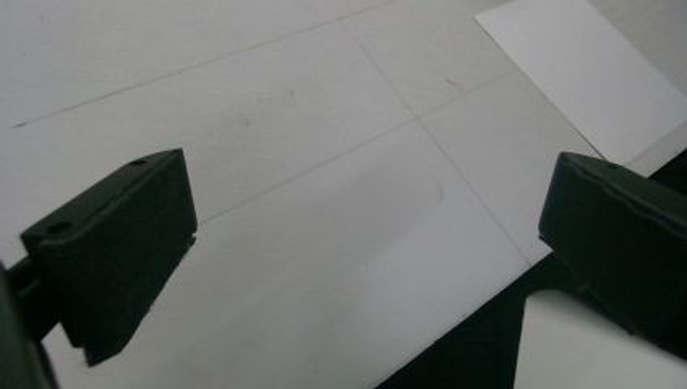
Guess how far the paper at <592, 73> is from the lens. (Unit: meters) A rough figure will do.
0.26 meters.
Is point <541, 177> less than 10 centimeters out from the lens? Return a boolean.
False
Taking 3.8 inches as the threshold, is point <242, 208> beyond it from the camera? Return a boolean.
True
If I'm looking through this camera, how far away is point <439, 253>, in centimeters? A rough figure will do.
19 centimeters.
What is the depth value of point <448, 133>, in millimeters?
217 millimeters.
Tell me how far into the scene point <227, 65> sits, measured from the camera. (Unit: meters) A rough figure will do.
0.21 meters.
